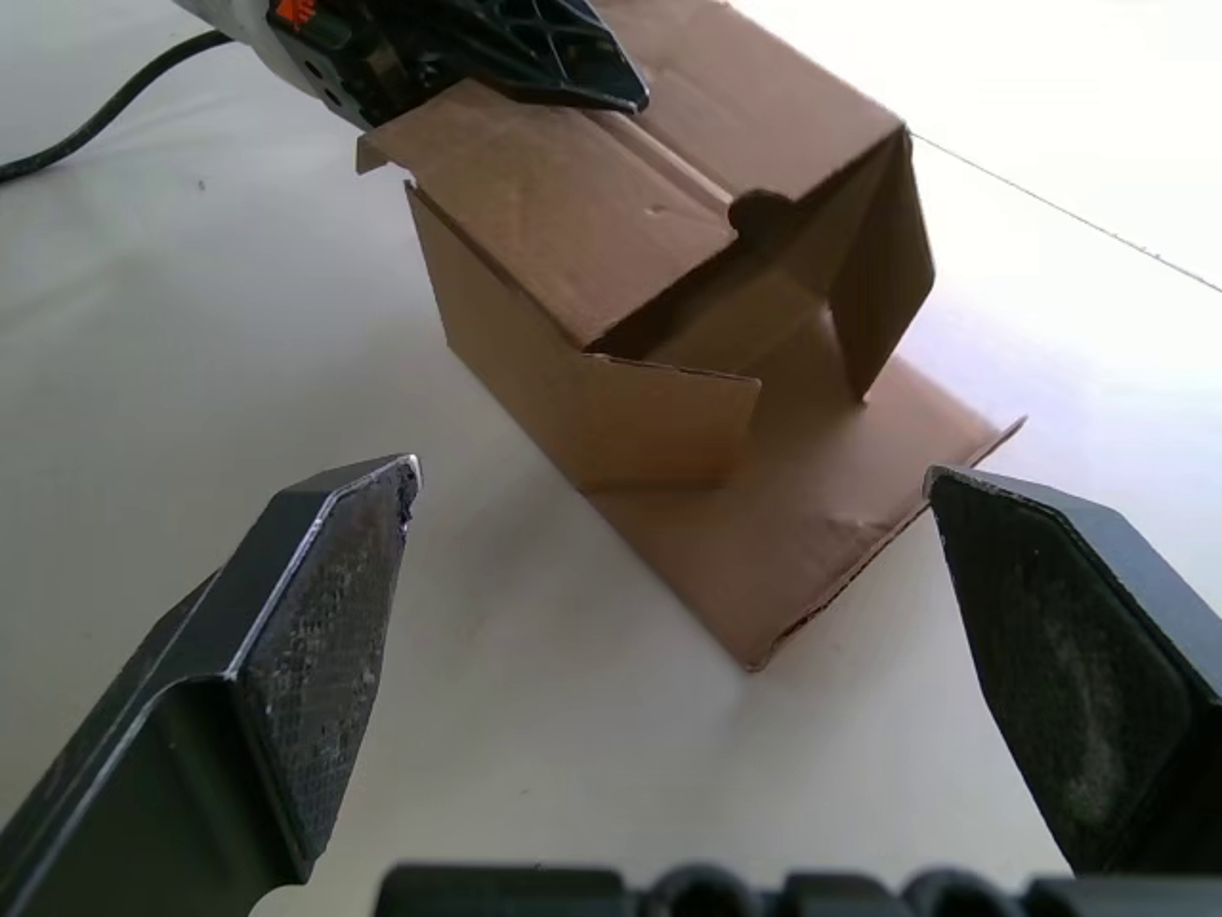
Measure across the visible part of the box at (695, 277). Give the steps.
Actual span ≈ 11.6 cm
Opposite edges: (530, 431), (878, 107)
Apparent span = sqrt((878 - 530)^2 + (431 - 107)^2) = 475 px
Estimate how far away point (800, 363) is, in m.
0.221
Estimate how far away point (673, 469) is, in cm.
19.2
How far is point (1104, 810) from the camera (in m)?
0.067
